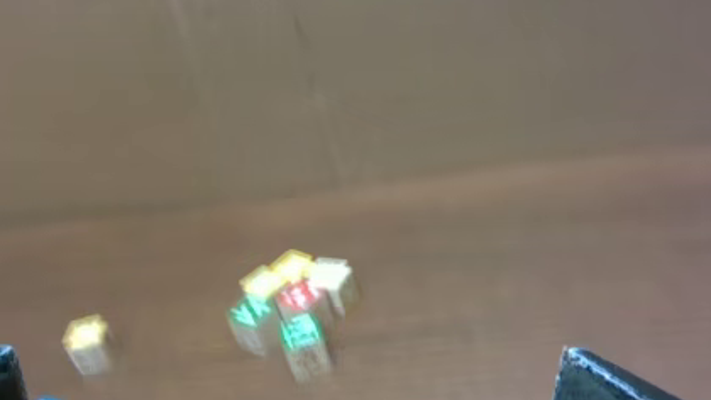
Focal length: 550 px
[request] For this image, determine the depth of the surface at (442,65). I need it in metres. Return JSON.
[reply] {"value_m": 0.583}
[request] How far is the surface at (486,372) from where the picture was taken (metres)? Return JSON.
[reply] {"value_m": 0.399}
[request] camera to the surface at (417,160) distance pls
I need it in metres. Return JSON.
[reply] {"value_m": 0.642}
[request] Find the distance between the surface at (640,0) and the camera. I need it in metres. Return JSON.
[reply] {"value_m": 0.530}
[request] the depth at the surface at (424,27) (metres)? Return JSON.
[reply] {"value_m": 0.566}
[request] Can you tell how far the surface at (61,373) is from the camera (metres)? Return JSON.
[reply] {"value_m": 0.476}
